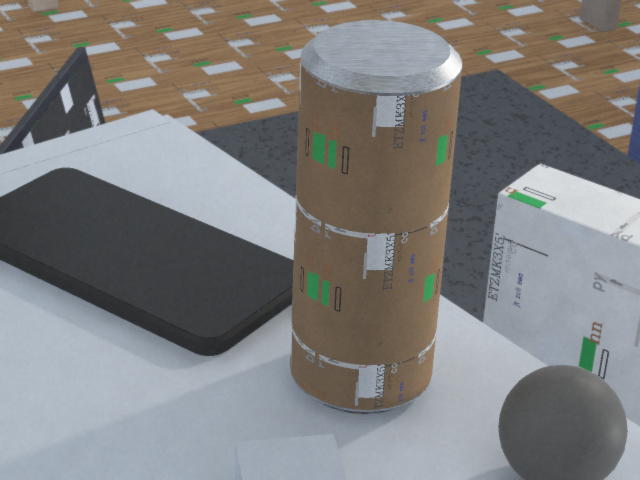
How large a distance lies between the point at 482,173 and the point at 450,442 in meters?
1.06

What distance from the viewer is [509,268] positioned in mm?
935

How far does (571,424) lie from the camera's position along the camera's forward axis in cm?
46.4

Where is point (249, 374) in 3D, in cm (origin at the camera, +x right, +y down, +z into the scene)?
(-2.6, 5.0, 53.9)

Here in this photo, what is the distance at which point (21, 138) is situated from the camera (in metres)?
1.12

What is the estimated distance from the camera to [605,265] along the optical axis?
34.93 inches

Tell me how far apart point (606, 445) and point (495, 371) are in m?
0.09

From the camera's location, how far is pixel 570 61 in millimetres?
3431

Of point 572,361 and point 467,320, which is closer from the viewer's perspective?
point 467,320

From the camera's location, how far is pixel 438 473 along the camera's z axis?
0.49 meters

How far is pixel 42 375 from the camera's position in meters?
0.53

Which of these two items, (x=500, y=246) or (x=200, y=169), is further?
(x=500, y=246)

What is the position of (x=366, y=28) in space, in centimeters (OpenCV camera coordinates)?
(1.6, -7.1, 48.4)

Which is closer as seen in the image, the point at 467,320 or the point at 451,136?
the point at 451,136

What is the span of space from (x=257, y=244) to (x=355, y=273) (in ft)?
0.46

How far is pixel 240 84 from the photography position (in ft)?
10.67

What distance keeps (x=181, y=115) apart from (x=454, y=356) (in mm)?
2596
